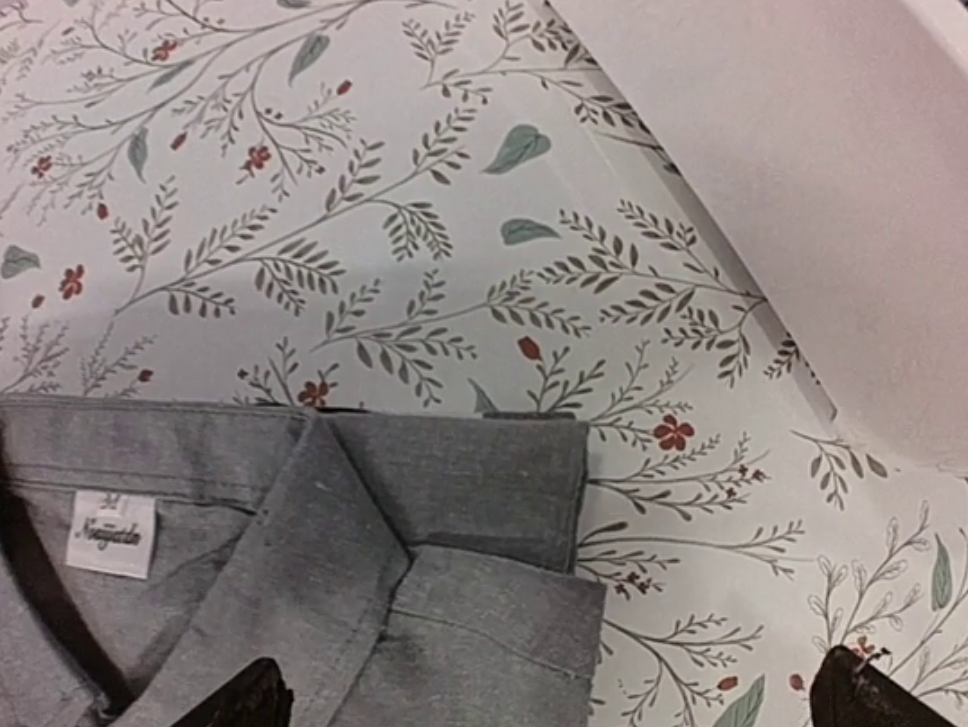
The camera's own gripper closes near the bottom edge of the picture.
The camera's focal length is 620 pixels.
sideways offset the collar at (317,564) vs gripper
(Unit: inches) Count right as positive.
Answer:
-2.2
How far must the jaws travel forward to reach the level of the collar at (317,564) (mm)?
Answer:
46
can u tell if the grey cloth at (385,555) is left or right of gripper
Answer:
left
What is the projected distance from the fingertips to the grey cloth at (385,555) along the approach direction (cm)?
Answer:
5.4
